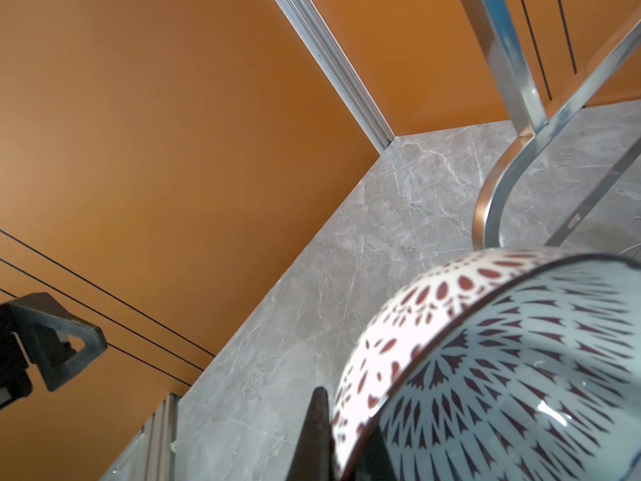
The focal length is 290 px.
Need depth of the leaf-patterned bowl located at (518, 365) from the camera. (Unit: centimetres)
11.5 centimetres
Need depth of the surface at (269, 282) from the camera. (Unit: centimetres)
66.9 centimetres
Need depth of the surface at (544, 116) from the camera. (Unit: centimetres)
15.3 centimetres
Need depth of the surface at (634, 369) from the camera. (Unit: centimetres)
9.2 centimetres
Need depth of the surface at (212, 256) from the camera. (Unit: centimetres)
61.3 centimetres
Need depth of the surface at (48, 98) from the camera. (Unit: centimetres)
47.8 centimetres
